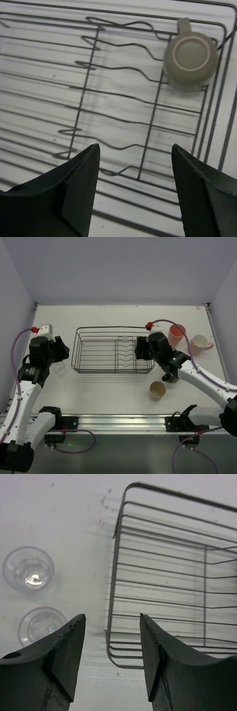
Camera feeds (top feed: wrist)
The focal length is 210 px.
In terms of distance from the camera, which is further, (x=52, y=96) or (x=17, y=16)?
(x=17, y=16)

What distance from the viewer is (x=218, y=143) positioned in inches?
10.59

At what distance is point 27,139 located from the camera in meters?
0.360

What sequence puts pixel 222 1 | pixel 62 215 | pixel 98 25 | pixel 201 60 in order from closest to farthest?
1. pixel 62 215
2. pixel 201 60
3. pixel 222 1
4. pixel 98 25

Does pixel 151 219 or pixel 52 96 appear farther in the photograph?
pixel 52 96

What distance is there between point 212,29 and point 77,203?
28.9 cm

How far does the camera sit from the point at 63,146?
0.337 metres

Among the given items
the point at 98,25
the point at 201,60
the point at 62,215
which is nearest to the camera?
the point at 62,215

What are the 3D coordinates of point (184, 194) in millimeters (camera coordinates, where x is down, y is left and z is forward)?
(39, -34, 104)

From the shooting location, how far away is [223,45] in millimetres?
271

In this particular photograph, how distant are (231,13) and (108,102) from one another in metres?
0.214

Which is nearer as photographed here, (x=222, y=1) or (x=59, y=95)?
(x=222, y=1)

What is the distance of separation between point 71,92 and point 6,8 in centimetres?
20.7

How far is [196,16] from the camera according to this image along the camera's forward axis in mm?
288

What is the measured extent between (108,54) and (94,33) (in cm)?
4.5

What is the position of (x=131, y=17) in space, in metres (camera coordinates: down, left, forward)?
(-0.154, -0.020, 0.318)

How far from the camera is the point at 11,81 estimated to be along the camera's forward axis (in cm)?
37.6

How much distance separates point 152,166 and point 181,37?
173 mm

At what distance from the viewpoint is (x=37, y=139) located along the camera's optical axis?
353 mm

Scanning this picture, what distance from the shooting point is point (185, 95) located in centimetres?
28.5

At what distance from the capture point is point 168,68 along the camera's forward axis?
230 millimetres

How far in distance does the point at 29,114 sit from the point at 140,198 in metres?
0.226

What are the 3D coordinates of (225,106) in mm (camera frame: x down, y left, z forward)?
(-16, -143, 270)
